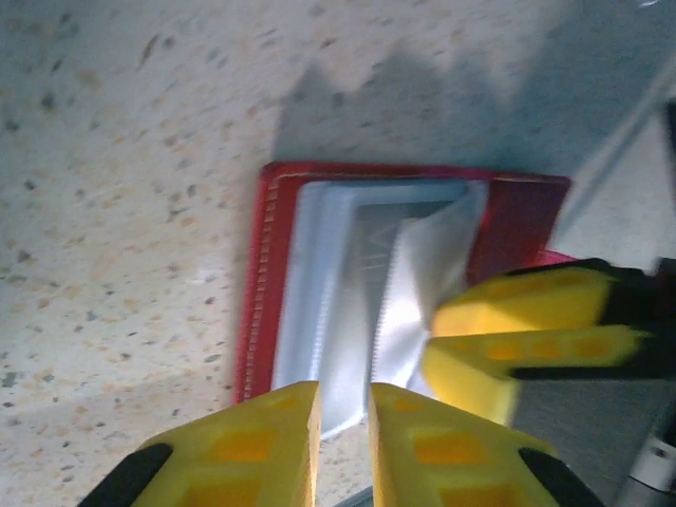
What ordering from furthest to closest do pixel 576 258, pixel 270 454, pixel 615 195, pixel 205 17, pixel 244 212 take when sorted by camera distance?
1. pixel 615 195
2. pixel 576 258
3. pixel 244 212
4. pixel 205 17
5. pixel 270 454

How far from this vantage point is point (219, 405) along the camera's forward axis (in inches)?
5.15

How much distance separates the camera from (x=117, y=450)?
115 millimetres

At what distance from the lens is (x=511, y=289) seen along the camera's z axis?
0.533 feet

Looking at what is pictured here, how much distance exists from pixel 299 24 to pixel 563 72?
12.6cm

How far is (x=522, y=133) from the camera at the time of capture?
0.553ft

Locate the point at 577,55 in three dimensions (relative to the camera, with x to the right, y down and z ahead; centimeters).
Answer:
(9.9, -8.2, 16.9)

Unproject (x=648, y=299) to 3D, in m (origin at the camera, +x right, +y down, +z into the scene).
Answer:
(0.105, 0.016, 0.138)

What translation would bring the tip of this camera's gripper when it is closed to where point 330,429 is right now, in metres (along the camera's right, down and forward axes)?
(-0.004, 0.030, 0.057)

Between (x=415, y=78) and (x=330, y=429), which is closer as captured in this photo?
(x=415, y=78)

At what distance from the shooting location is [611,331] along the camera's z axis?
4.65 inches

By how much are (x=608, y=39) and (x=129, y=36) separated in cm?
19.4

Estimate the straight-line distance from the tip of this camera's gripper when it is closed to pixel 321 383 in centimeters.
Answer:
4.5

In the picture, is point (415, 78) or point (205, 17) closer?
point (205, 17)

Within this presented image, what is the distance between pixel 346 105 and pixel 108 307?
80 mm

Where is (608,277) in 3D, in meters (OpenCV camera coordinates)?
(0.096, 0.009, 0.145)

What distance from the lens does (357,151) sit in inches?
4.82

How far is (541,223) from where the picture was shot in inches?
7.55

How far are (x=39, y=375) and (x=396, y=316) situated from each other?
10.5 cm

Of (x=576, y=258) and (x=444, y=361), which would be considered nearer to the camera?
(x=444, y=361)

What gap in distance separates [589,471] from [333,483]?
0.119 m

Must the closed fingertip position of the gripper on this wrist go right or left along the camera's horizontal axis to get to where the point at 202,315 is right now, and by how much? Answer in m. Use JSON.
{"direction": "left", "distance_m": 0.039}

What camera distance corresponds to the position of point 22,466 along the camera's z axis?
0.101m

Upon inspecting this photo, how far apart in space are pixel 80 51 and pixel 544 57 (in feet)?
0.511

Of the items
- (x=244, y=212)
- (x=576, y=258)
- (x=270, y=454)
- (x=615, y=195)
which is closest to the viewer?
(x=270, y=454)

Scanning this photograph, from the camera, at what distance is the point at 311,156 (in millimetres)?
114

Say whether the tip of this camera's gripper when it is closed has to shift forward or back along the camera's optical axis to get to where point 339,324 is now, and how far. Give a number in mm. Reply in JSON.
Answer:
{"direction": "forward", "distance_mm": 36}
